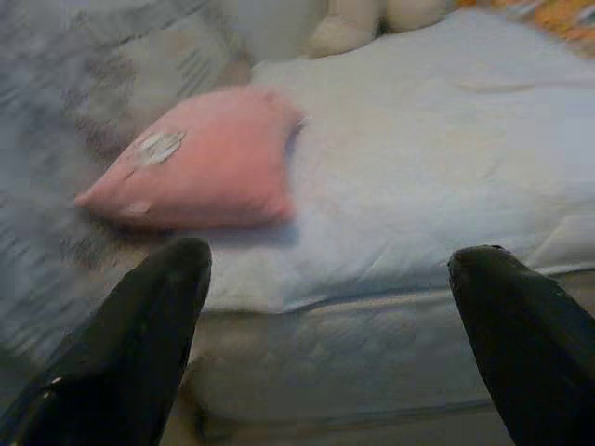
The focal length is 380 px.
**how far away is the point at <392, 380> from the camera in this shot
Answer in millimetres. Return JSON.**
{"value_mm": 593}

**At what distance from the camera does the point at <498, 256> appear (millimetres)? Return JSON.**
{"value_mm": 87}

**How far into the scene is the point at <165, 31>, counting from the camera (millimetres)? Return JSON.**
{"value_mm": 889}

